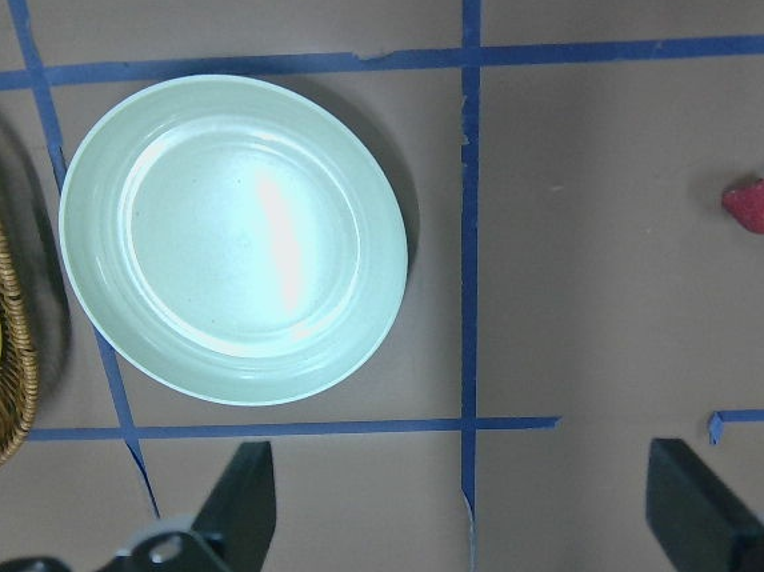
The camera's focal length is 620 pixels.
* **the strawberry left or right of hand:** right
* **the strawberry vertical misalignment, end effector frame:** up: 5.3 centimeters
* **end effector approach distance the strawberry:** 20.0 centimeters
